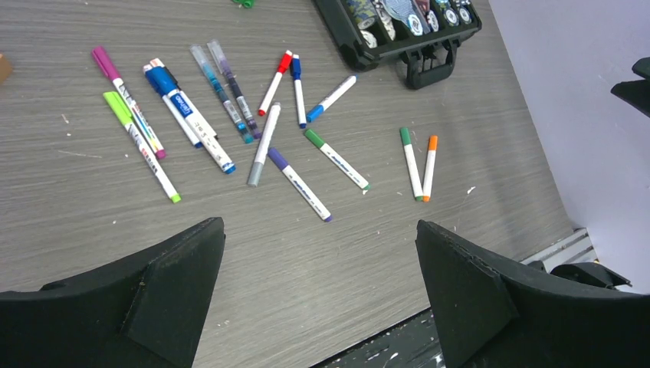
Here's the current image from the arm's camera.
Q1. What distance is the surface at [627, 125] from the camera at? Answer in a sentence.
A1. The surface at [627, 125] appears at a camera distance of 64.5 centimetres.

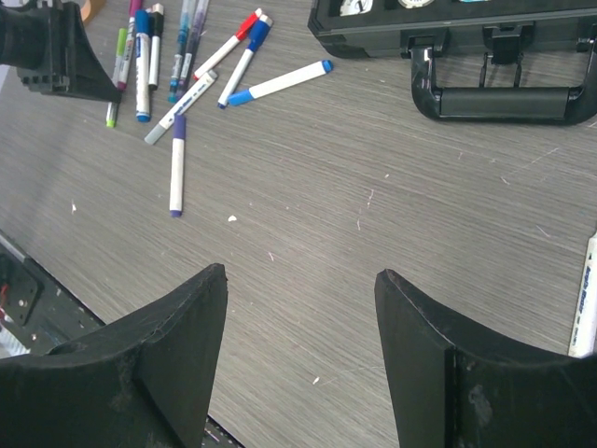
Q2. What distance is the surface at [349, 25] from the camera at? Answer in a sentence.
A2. The surface at [349, 25] appears at a camera distance of 34.1 centimetres.

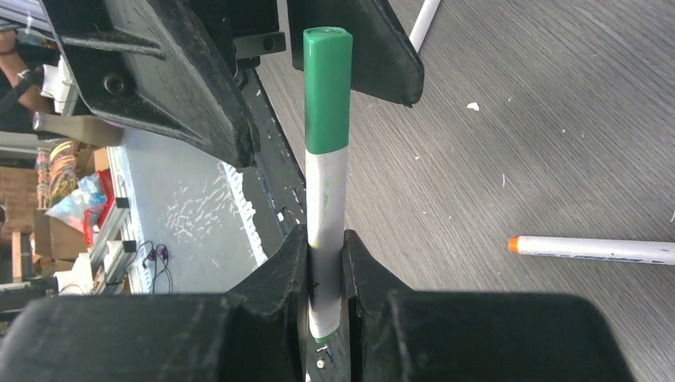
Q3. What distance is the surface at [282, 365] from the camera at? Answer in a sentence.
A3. The surface at [282, 365] appears at a camera distance of 6.1 centimetres.

